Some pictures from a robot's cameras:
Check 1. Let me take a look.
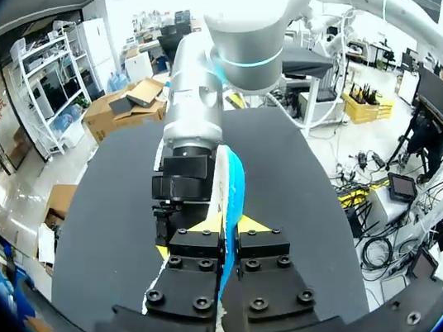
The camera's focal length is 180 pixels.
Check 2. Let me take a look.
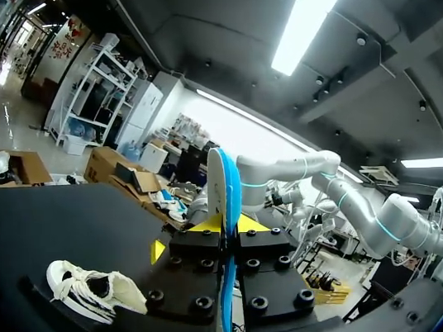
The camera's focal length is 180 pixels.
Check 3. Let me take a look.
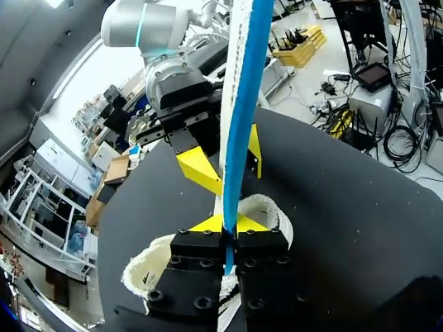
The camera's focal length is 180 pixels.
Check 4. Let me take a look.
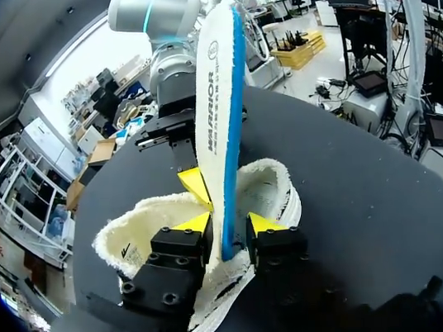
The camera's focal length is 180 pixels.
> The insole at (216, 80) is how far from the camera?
8.1 centimetres
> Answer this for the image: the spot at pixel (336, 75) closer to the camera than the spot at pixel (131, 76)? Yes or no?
yes
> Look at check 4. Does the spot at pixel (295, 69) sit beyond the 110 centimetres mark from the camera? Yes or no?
yes
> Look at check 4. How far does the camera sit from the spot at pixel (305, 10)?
393.0 centimetres
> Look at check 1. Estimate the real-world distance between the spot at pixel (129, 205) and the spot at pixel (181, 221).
13.5 centimetres
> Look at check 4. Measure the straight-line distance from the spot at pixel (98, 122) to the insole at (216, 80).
473.3 centimetres
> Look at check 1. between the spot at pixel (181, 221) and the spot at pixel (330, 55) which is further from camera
the spot at pixel (330, 55)
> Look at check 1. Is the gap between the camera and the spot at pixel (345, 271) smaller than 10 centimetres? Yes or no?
no
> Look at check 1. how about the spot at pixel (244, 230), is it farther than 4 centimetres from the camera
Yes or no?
yes
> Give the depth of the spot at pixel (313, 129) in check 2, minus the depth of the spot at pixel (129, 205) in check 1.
406.0 centimetres
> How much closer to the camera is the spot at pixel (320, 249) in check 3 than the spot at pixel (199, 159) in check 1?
8.6 centimetres
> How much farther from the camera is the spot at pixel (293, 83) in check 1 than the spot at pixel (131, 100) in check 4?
45.7 centimetres
